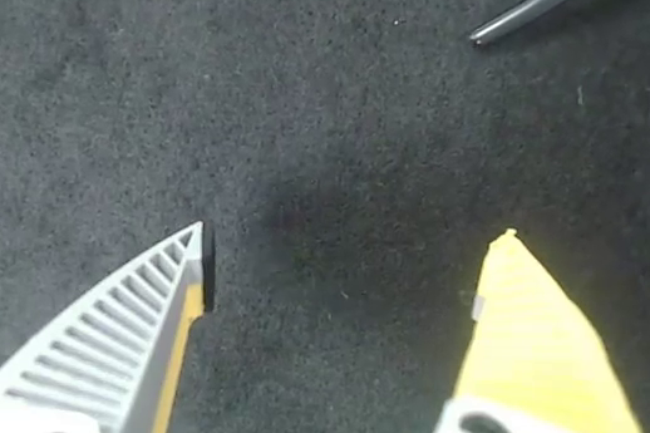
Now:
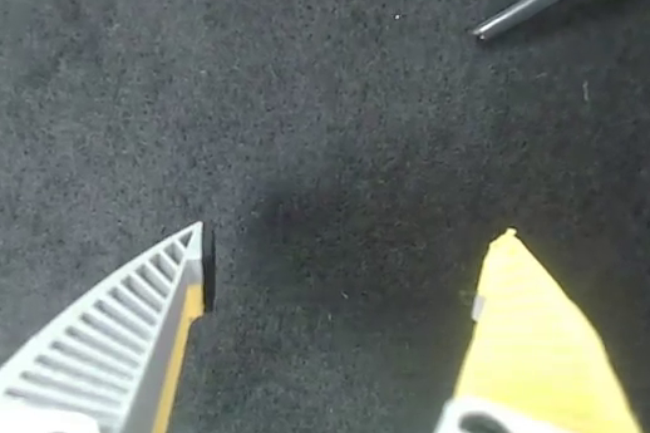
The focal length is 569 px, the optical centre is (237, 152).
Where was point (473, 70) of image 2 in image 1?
[470, 75]
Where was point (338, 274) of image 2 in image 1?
[338, 274]
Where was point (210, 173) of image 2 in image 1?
[212, 175]
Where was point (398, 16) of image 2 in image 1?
[397, 22]
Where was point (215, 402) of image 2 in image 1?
[217, 399]
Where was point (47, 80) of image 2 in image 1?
[53, 84]
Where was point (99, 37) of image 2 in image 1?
[104, 41]
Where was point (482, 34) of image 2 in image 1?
[479, 39]
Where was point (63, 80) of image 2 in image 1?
[69, 84]
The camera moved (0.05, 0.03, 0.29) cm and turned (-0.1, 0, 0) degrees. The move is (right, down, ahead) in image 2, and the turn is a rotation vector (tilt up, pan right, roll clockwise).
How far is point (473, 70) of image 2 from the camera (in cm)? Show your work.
In image 1: (470, 75)
Lens distortion: small
Corrected for the turn = (470, 75) rotated by (0.1, 0, 0) degrees = (470, 74)
Parallax in y = 74 - 70 = 4 px, too small to triangulate
Depth by eye: about 13.3 cm
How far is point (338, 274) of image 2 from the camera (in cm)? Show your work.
In image 1: (338, 274)
Lens distortion: small
Corrected for the turn = (338, 274) rotated by (0.1, 0, 0) degrees = (338, 273)
Parallax in y = 273 - 274 = -1 px, too small to triangulate
Depth by eye: about 14.0 cm
